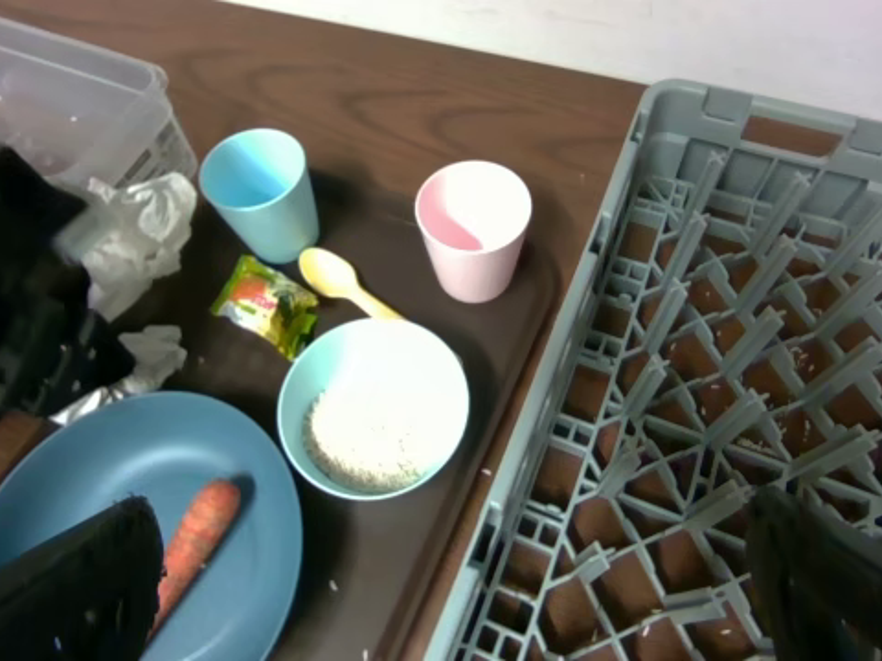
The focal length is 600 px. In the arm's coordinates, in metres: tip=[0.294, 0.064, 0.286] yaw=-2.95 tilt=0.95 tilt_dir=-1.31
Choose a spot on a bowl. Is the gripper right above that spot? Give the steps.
Bowl: at (379, 357)
Going straight down, the gripper lands at: (484, 634)
Offset right in the image ≈ -0.068 m
Offset up in the image ≈ 0.170 m
Image right, in the arm's axes = (cos(yaw), sin(yaw)) = (cos(-2.95), sin(-2.95)) = (-0.982, -0.190)
Image up, in the arm's axes = (-sin(yaw), cos(yaw)) = (0.190, -0.982)
Move = offset right × image right + offset up × image up = -0.068 × (-0.982, -0.190) + 0.170 × (0.190, -0.982) = (0.099, -0.154) m
Target = tip + move = (0.294, 0.064) + (0.099, -0.154) = (0.393, -0.090) m
Distance to move = √(0.099² + (-0.154)²) = 0.183 m
Lined up (within 0.02 m)? 0.183 ≥ 0.02, so no
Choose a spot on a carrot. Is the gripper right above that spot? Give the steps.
Carrot: at (212, 511)
Going straight down, the gripper lands at: (484, 634)
Offset right in the image ≈ -0.166 m
Offset up in the image ≈ 0.066 m
Image right, in the arm's axes = (cos(yaw), sin(yaw)) = (cos(-2.95), sin(-2.95)) = (-0.982, -0.190)
Image up, in the arm's axes = (-sin(yaw), cos(yaw)) = (0.190, -0.982)
Move = offset right × image right + offset up × image up = -0.166 × (-0.982, -0.190) + 0.066 × (0.190, -0.982) = (0.176, -0.033) m
Target = tip + move = (0.294, 0.064) + (0.176, -0.033) = (0.470, 0.031) m
Distance to move = √(0.176² + (-0.033)²) = 0.179 m
Lined up (within 0.02 m)? 0.179 ≥ 0.02, so no
